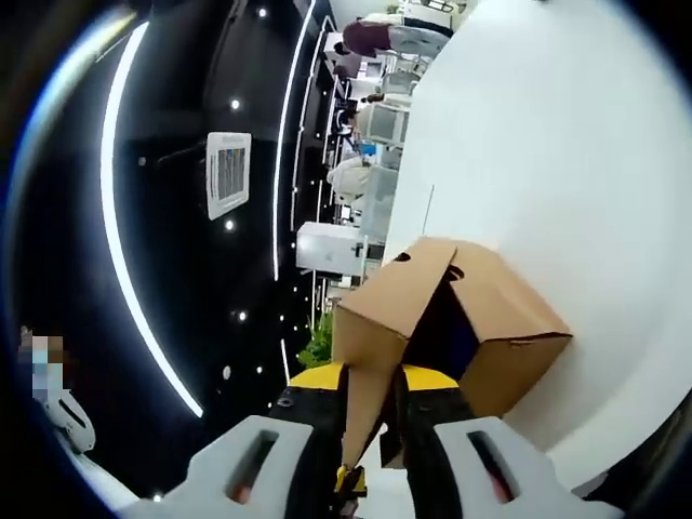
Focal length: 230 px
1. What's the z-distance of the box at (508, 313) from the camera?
Roughly 12 cm.
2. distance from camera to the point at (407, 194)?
Roughly 84 cm.
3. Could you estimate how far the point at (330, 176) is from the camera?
Roughly 272 cm.
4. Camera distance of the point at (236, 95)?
Roughly 209 cm.
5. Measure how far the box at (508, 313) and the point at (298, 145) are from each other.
Roughly 574 cm.
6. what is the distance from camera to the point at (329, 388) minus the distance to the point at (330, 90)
Roughly -495 cm.
